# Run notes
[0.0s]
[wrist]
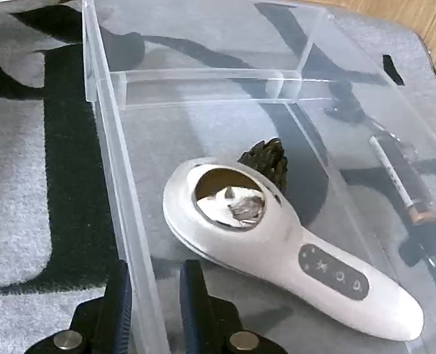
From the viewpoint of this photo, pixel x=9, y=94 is 20 centimeters away.
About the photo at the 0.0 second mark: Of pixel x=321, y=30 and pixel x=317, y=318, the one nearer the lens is pixel x=317, y=318.
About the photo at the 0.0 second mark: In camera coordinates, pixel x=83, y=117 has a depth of 21 centimeters.
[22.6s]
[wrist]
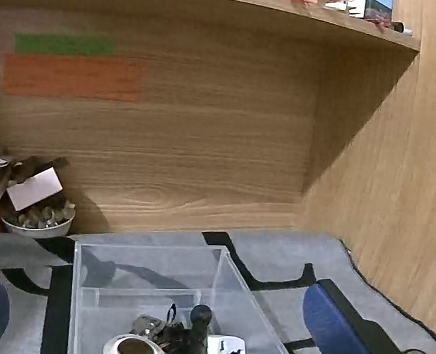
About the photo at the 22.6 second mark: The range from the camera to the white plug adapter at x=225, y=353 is 28 centimeters.
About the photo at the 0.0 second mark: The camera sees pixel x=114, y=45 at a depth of 19 centimeters.
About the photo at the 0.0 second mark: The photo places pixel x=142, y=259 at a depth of 9 centimeters.
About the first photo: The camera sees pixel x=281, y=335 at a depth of 15 centimeters.
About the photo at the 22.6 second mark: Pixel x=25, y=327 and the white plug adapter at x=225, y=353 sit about 19 centimeters from each other.
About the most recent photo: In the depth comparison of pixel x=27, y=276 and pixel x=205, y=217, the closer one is pixel x=27, y=276.
